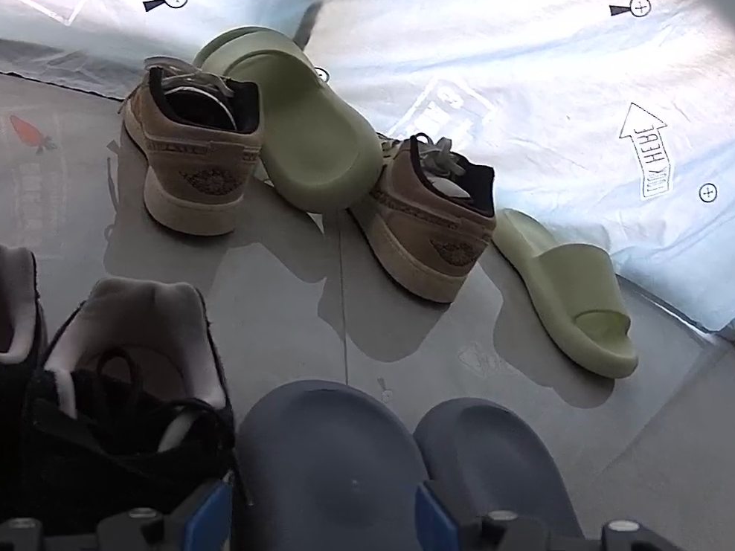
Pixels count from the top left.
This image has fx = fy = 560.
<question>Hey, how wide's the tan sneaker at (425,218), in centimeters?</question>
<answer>10.8 cm</answer>
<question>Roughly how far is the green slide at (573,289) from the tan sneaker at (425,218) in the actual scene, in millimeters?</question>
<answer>183 mm</answer>
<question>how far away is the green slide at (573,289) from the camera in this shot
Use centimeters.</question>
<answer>49.6 cm</answer>
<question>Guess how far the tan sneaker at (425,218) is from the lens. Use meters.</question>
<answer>0.421 m</answer>
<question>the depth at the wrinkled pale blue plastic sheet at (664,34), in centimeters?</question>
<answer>47.6 cm</answer>
